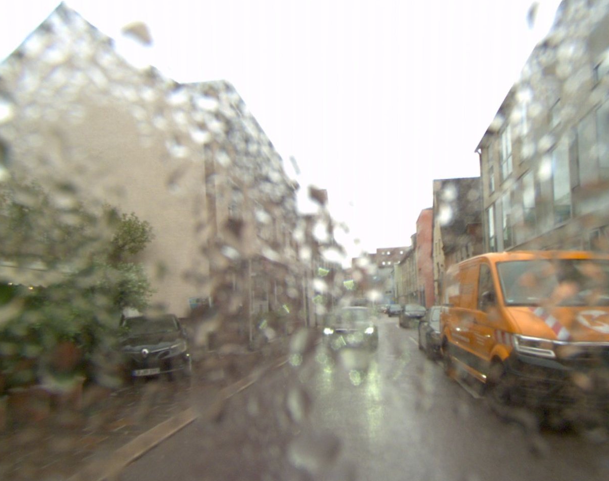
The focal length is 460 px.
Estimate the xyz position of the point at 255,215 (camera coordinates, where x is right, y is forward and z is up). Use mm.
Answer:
(-1893, 18657, 918)

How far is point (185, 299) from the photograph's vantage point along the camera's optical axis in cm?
1394

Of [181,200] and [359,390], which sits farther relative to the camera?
[181,200]

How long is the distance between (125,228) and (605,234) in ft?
41.5

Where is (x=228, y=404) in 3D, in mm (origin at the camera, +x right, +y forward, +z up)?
(-1249, 7383, -2715)

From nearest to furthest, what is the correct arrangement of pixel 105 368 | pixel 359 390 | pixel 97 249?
pixel 105 368, pixel 359 390, pixel 97 249

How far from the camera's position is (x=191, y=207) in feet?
46.8

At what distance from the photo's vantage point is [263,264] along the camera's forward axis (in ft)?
61.2

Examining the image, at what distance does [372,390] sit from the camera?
8.42 m

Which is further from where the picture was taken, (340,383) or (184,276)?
(184,276)

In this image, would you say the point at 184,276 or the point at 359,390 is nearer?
the point at 359,390

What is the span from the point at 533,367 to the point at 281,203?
19.2 metres

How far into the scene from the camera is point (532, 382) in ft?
16.3

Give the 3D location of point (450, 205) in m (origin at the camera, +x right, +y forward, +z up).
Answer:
(12.70, 40.80, 2.85)

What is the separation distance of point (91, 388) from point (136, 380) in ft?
4.87

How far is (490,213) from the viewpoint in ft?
81.8

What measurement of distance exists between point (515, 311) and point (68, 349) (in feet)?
20.7

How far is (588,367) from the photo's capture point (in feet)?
14.8

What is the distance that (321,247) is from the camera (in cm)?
3812

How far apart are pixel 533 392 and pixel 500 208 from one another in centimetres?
1870

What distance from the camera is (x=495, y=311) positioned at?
19.7 ft

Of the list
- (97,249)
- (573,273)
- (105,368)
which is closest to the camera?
(573,273)

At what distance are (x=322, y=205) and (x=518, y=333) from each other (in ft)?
112
